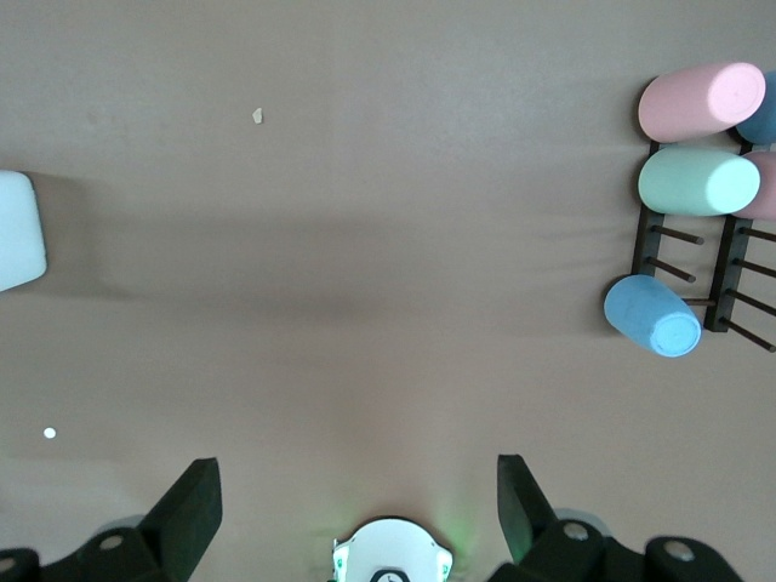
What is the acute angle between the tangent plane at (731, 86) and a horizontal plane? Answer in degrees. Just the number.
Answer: 4
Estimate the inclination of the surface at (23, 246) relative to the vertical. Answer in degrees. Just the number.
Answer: 3
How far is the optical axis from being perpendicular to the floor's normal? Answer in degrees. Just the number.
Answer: 73
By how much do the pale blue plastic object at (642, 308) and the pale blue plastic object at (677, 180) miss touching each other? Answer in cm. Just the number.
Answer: 8
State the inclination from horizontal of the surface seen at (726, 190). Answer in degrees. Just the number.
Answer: 5
